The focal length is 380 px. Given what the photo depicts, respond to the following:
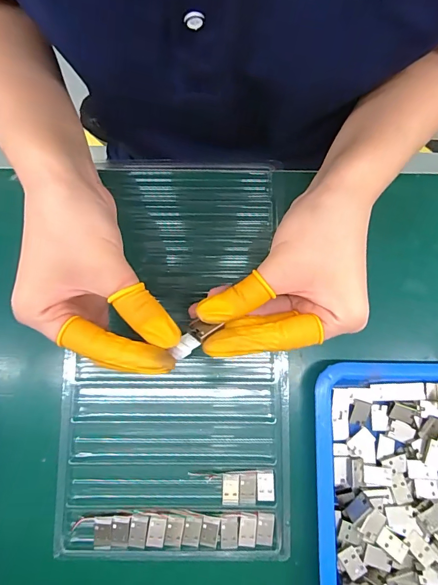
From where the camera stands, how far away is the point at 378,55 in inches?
8.76

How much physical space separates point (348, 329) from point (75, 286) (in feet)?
0.49

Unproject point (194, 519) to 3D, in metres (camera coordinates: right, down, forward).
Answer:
(-0.017, 0.158, 0.262)

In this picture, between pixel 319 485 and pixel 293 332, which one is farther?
pixel 319 485

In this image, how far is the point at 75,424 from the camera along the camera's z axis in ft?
0.90

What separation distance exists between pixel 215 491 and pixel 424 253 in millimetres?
242

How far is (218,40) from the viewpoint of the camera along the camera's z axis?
0.682ft

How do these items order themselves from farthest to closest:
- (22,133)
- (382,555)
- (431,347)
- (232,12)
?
1. (431,347)
2. (382,555)
3. (22,133)
4. (232,12)

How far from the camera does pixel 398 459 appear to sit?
264mm

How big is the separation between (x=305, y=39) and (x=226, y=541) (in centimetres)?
32.0

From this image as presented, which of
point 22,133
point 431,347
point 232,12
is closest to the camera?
point 232,12

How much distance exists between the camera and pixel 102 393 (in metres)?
0.28

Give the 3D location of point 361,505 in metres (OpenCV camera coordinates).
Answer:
(0.096, 0.143, 0.253)

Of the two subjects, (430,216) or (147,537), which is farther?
(430,216)

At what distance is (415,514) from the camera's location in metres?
0.25

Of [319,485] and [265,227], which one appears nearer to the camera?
[319,485]

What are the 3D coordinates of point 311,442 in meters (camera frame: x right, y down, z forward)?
(0.063, 0.103, 0.259)

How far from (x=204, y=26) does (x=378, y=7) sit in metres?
0.09

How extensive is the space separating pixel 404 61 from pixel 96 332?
9.55 inches

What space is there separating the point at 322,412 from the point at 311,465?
0.120ft

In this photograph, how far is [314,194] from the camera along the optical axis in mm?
212

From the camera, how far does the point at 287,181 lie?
11.72 inches

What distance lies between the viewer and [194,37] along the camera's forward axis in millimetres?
206
